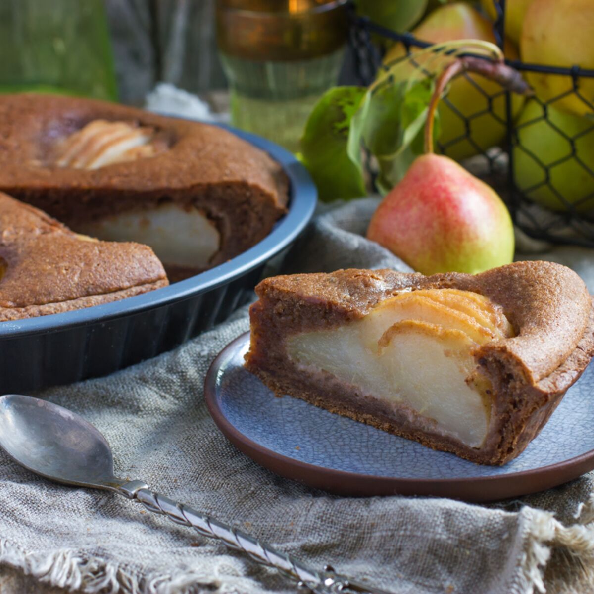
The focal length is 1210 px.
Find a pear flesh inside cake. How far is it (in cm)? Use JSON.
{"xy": [416, 358], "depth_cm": 41.5}
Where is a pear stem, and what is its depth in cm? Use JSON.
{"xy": [480, 69], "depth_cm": 52.1}
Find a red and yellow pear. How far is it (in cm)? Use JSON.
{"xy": [445, 205], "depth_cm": 50.4}
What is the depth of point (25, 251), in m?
0.466
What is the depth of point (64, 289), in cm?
44.8
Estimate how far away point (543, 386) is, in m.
0.392
